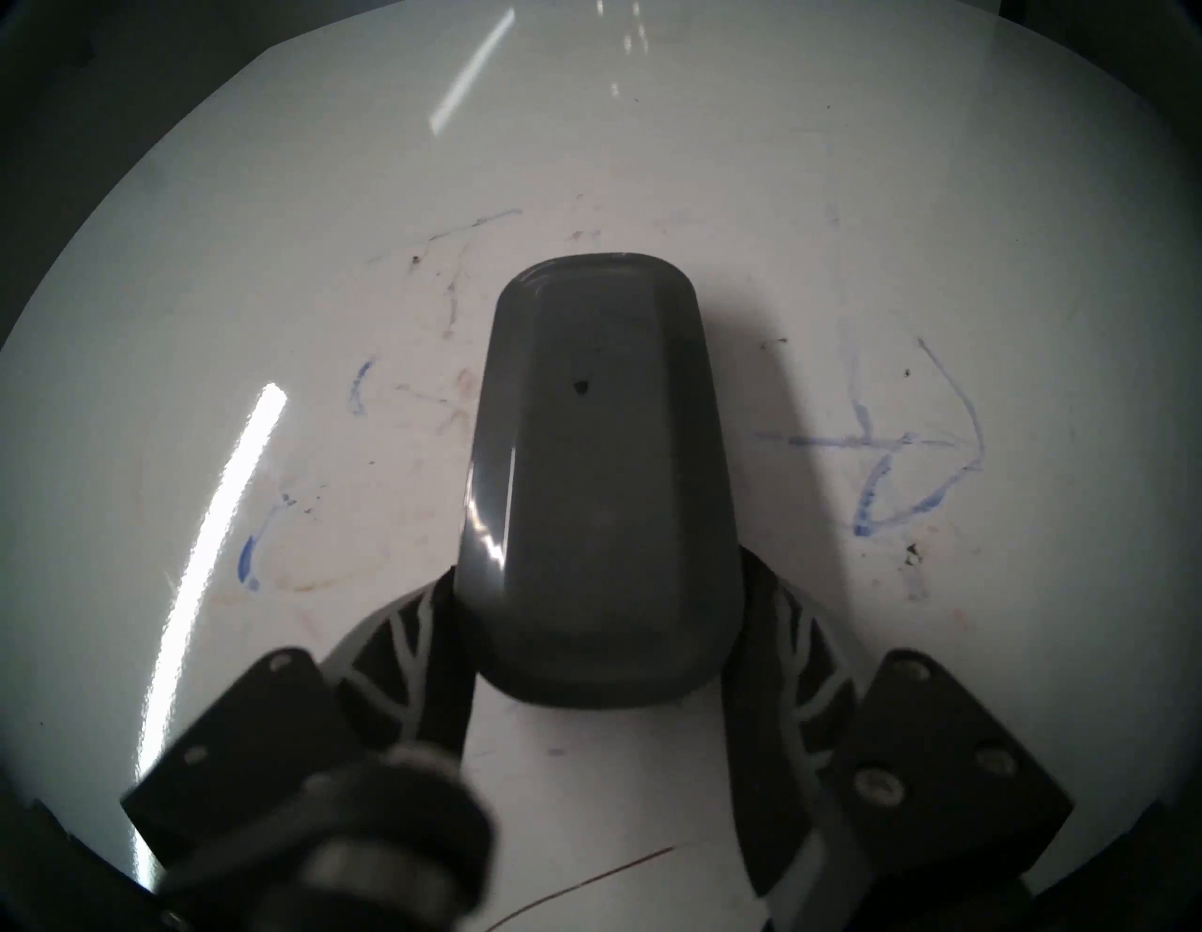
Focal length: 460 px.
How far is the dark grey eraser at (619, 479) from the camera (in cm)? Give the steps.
Real size ≈ 6.0 cm
Opposite edges: (465, 496), (727, 468)
Size in the image = sqrt((727 - 465)^2 + (496 - 468)^2) = 263 px
Distance from the camera = focal length * real size / size in the image = 460 * 6.0 / 263 = 10.5 cm
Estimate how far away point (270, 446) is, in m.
0.151
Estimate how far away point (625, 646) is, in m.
0.081
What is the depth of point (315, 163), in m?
0.250
